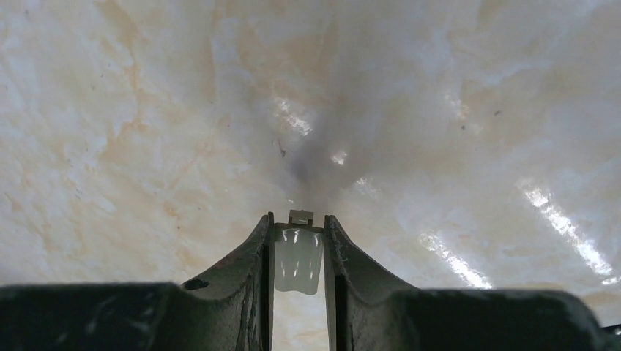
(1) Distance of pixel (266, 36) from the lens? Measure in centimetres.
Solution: approx. 12.4 cm
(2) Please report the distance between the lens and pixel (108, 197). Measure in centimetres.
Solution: approx. 21.5 cm
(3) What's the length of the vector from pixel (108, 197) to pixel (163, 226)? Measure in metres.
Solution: approx. 0.042 m
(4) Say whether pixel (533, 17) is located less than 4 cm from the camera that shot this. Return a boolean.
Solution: false
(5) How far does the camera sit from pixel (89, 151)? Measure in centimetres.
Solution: approx. 19.1 cm
